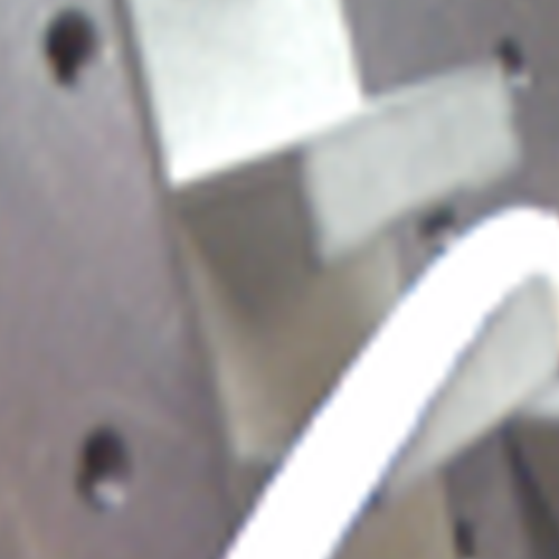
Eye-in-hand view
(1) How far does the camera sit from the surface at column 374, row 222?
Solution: about 9.0 centimeters
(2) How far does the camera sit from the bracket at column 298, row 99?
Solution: about 11.6 centimeters
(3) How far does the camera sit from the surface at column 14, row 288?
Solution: about 9.9 centimeters
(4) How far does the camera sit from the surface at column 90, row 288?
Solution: about 10.4 centimeters
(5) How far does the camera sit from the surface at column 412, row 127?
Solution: about 9.4 centimeters
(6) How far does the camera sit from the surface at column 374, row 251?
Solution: about 12.2 centimeters
